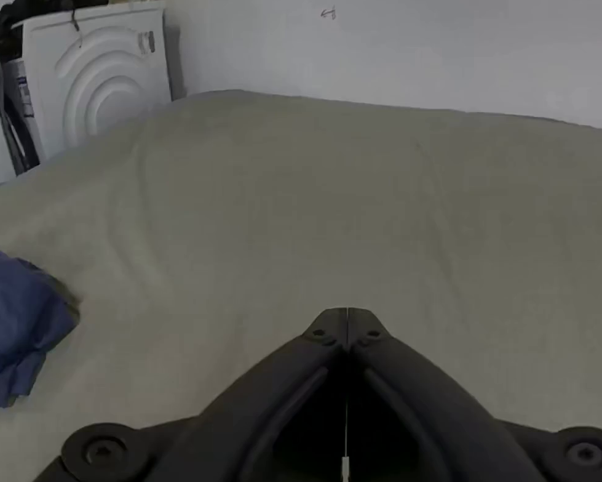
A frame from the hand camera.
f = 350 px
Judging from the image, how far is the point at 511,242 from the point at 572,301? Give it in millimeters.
Estimated: 112 millimeters.
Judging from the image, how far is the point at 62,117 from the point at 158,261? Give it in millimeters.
Estimated: 717 millimeters.
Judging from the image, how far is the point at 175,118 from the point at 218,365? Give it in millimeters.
Estimated: 770 millimeters.
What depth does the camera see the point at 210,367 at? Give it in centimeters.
28.6 centimeters, roughly.
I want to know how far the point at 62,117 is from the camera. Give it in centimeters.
Close to 79.4 centimeters.
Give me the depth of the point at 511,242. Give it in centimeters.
37.0 centimeters.
